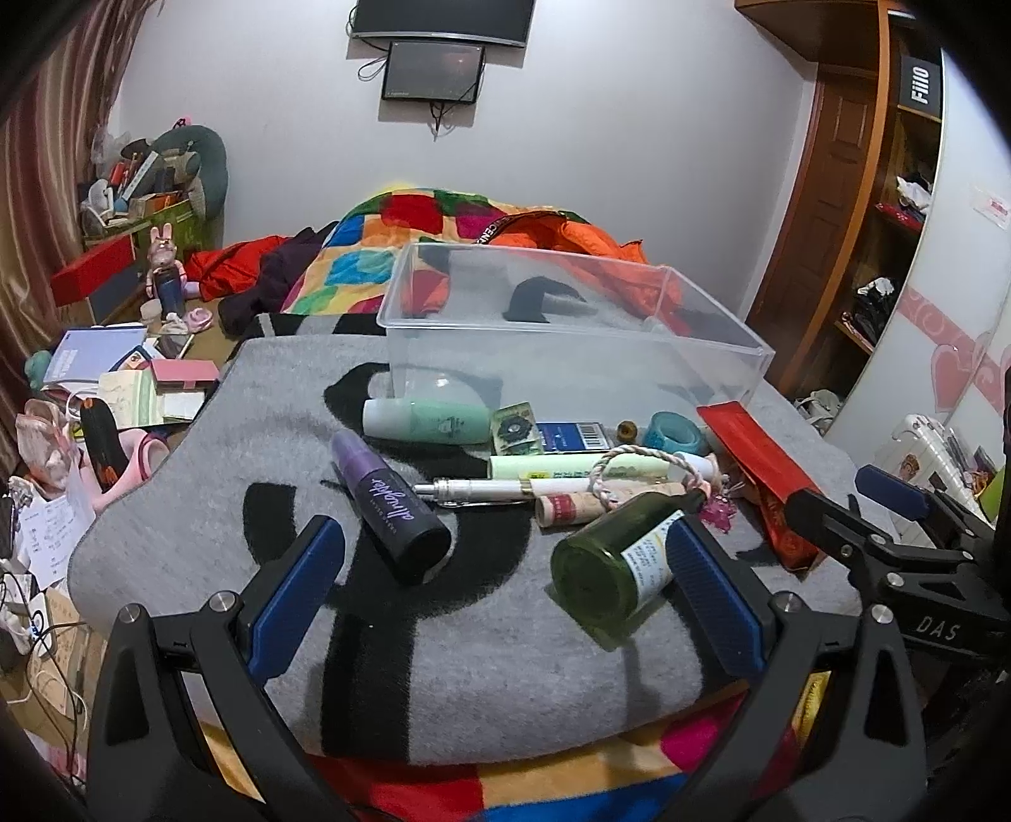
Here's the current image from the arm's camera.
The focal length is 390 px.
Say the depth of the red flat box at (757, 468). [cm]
The camera is 19.6 cm from the red flat box at (757, 468).
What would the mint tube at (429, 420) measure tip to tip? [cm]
My estimate is 7.2 cm.
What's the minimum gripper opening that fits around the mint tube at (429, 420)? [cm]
Roughly 2.5 cm.
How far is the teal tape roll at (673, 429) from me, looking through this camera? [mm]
Roughly 243 mm from the viewpoint.
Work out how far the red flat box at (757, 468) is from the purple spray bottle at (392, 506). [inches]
It comes to 8.0 in.
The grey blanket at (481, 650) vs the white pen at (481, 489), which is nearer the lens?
The grey blanket is nearer.
